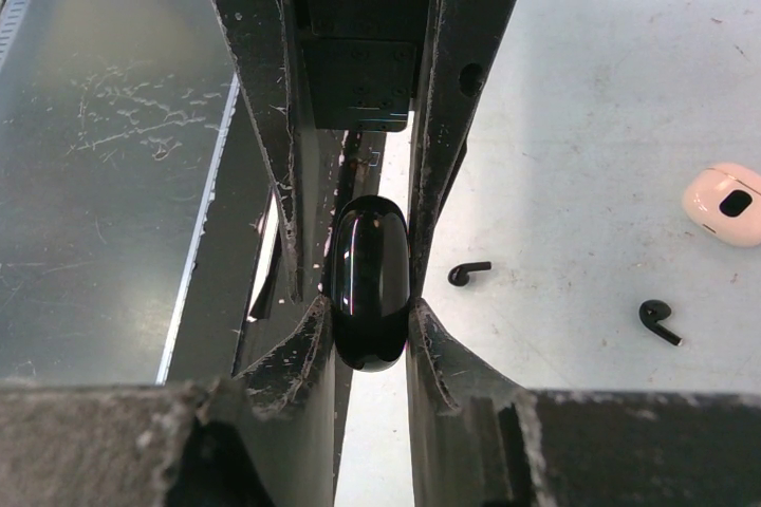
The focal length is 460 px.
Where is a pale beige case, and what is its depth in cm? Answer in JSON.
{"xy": [745, 229], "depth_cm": 27.4}
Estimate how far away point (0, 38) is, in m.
0.570
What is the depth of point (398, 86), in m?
0.170
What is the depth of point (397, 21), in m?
0.145
